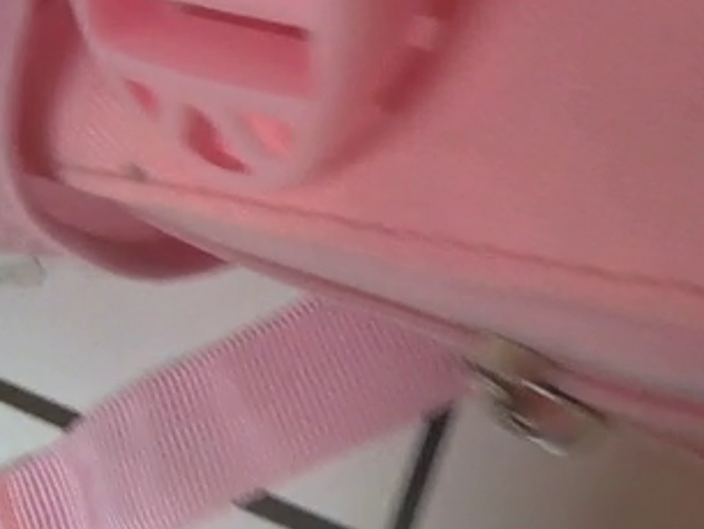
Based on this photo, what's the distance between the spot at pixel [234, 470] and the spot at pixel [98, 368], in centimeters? Somewhere around 3.3 centimeters.
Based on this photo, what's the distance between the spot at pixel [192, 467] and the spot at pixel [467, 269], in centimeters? Somewhere around 8.2 centimeters.
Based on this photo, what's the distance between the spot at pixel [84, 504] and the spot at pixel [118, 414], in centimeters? Somewhere around 1.6 centimeters.
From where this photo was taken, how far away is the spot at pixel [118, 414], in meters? Looks like 0.154 meters.
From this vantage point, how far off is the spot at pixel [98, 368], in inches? 6.2 inches.
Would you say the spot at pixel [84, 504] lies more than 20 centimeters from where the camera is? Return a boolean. False
